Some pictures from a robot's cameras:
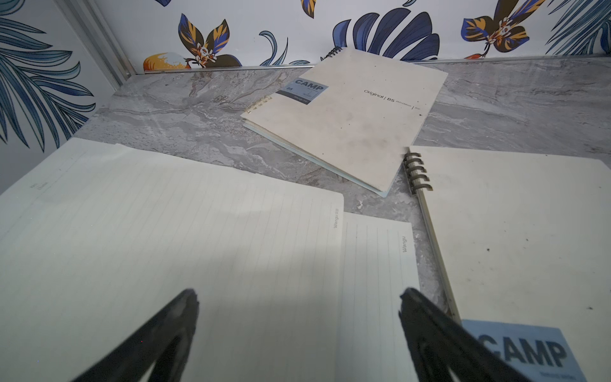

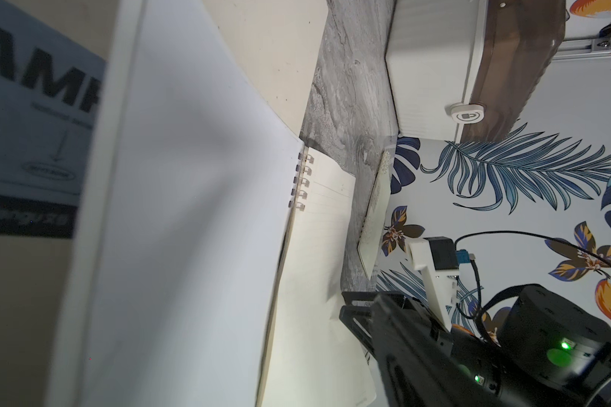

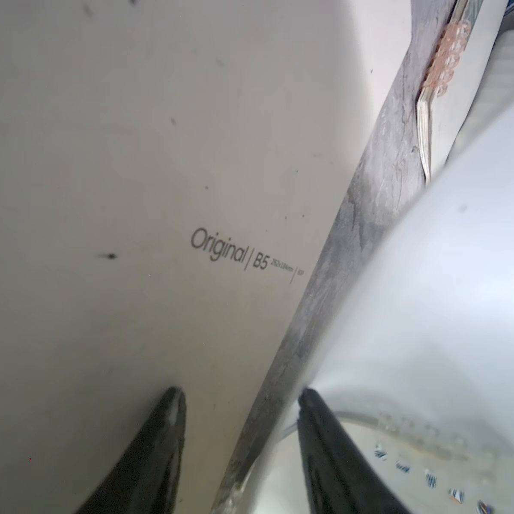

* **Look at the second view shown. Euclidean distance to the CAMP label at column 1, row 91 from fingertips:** 10.6 cm
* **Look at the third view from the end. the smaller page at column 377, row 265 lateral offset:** 5.6 cm to the right
